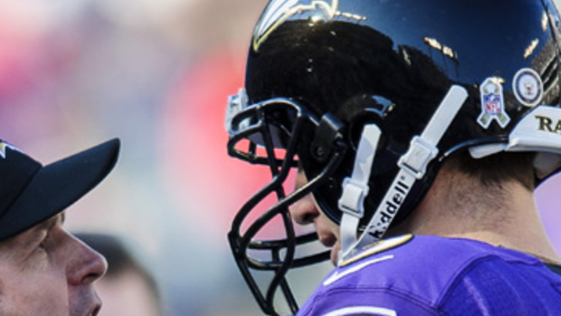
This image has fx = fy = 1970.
<question>What's the z-distance of the white chin strap @ <403, 178> from the camera in metres? Number only.</question>
<answer>1.65</answer>
